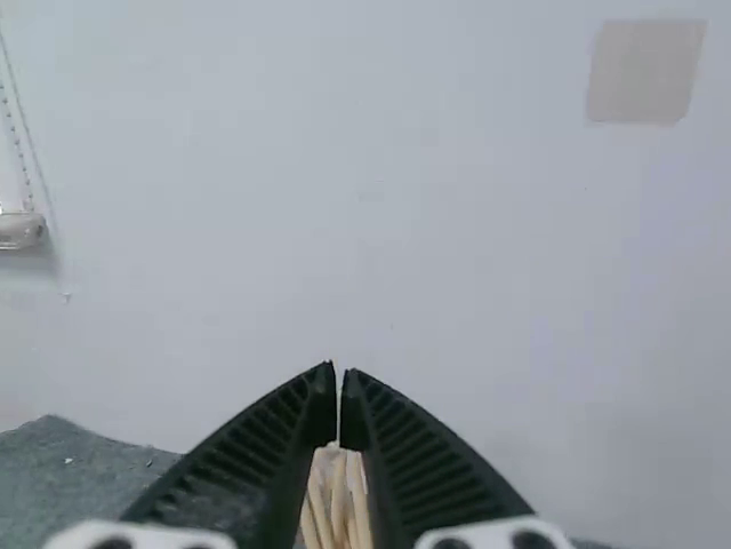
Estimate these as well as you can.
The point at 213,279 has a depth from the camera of 0.514 m.
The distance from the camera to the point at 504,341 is 0.419 m.
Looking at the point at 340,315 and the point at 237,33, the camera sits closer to the point at 237,33.
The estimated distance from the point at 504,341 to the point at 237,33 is 0.321 m.
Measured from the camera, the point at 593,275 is 0.373 m away.
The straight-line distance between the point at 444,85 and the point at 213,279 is 0.289 m.
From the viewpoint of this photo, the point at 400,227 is 0.419 m away.
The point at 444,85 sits 0.365 m from the camera.
